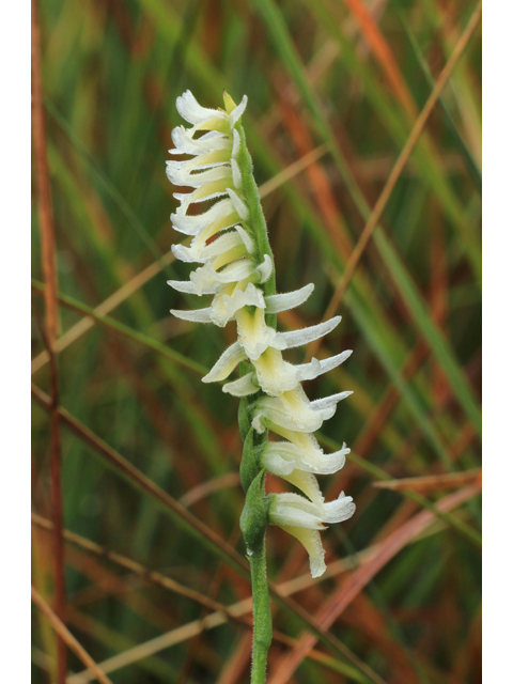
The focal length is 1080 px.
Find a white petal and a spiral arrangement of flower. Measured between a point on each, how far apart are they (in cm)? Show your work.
White petal: at (304, 456), depth ≈ 13.3 cm
Spiral arrangement of flower: at (257, 343), depth ≈ 12.7 cm
Gap across the image ≈ 1.5 cm
Depth gap = 13.3 - 12.7 = 0.6 cm
Total distance = √(gap across the image² + depth gap²) = √(1.5² + 0.6²) = 1.6 cm
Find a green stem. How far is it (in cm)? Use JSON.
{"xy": [260, 613], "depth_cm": 13.0}
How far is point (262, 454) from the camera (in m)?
0.132
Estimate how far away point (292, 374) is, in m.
0.128
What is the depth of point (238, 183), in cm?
12.9
